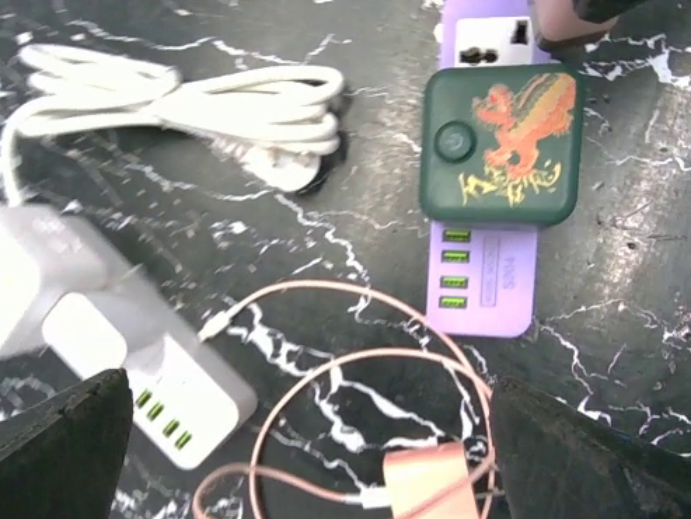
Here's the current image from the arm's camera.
### With pixel rows counted downward from the top edge, which has the smaller row number, the dark green cube adapter seen at <501, 154> or the purple power strip seen at <480, 255>?
the dark green cube adapter

### Is more or less of the purple power strip seen at <480, 255> found on the photo's left half than on its right half?
less

### Moving the purple power strip seen at <480, 255> away from the photo's centre by pushing: which side is the pusher on, right or left?
left

### To look directly at the dark green cube adapter seen at <501, 154>, should a person facing the camera head-on turn left or right?
left

